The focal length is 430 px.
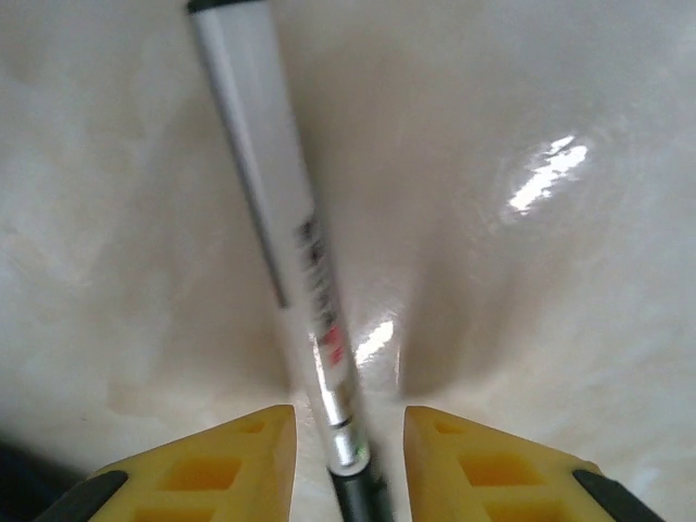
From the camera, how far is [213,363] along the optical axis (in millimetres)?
95

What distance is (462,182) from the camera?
73mm

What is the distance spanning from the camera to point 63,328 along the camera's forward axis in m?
0.090

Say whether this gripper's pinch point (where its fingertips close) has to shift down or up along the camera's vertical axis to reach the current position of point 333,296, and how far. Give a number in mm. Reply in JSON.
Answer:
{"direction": "up", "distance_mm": 30}

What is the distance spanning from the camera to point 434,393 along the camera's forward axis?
0.097m

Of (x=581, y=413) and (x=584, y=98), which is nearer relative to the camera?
(x=584, y=98)

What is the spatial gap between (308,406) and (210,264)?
0.137 feet

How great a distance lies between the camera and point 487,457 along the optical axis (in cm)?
7.1

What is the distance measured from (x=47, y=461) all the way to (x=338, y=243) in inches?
4.04

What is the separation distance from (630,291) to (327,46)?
0.072 meters

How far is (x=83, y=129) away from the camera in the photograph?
0.229 feet

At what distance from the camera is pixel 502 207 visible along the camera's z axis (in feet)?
0.247

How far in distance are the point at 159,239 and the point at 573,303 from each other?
0.267 feet

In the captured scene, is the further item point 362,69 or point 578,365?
point 578,365

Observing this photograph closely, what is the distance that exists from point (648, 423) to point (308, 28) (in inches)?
4.44

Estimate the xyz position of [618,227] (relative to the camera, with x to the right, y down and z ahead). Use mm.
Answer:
(49, -7, 77)

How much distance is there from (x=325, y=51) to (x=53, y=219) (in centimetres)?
5.8

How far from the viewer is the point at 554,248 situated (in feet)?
0.259

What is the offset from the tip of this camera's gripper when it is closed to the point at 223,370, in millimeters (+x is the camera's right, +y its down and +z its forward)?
(-29, -12, 2)

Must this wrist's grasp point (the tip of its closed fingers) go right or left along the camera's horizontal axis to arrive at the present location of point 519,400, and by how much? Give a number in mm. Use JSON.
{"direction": "right", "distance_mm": 39}

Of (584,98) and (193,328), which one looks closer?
(584,98)

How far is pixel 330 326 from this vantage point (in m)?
0.077

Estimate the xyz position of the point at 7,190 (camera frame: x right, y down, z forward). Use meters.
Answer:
(-0.061, -0.013, 0.075)

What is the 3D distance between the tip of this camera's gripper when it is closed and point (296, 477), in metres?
0.033

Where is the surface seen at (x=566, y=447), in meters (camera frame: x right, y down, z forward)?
(0.054, 0.045, 0.106)
